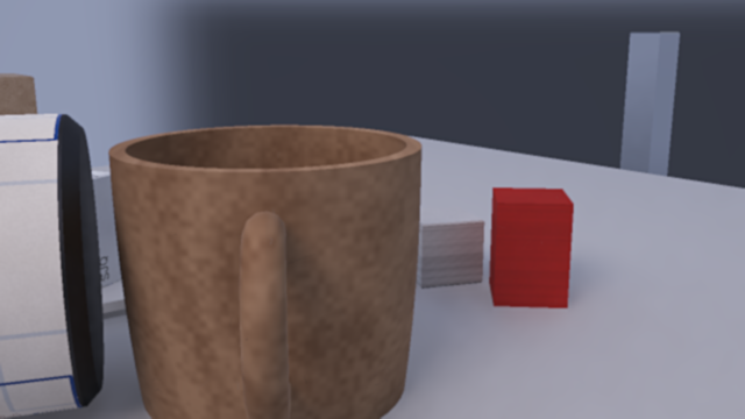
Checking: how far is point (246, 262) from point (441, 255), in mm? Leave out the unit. 175
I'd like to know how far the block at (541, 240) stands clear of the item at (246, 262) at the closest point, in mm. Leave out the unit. 59
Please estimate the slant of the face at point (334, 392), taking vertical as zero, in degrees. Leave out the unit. 5
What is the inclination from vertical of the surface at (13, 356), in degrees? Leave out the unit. 14
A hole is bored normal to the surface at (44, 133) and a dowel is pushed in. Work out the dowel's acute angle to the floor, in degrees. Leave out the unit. 68
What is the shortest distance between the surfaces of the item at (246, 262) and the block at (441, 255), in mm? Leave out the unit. 58
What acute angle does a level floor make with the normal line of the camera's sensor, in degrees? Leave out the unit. 13
